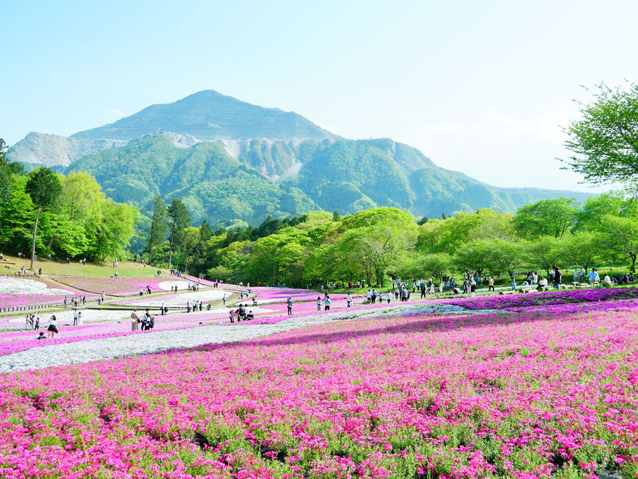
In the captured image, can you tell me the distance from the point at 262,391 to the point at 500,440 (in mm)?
5649

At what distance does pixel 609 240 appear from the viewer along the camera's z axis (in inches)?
1811

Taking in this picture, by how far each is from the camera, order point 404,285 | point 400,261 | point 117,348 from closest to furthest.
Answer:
point 117,348
point 404,285
point 400,261

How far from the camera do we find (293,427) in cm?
752

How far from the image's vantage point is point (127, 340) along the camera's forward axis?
25.4m

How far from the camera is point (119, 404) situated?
9.70 m

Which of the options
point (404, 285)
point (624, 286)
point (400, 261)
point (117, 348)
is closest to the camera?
point (117, 348)

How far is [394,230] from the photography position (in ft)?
228

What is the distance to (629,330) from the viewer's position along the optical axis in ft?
43.6

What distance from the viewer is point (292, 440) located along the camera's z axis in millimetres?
7031

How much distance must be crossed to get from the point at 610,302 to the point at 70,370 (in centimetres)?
2538

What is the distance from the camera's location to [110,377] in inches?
506

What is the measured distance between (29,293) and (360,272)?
5066cm

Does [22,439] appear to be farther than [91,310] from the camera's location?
No

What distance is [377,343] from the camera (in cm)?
1582

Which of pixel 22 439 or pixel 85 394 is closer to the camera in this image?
pixel 22 439

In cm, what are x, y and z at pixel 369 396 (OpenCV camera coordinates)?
(114, 352, 901)

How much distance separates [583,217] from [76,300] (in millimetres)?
87575

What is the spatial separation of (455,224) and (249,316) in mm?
54179

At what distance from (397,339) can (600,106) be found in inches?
1095

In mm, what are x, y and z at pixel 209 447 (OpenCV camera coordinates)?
(-1968, 3737, 7322)

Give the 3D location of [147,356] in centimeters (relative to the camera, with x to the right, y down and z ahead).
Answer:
(-751, 515, 1799)

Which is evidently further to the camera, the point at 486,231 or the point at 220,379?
the point at 486,231
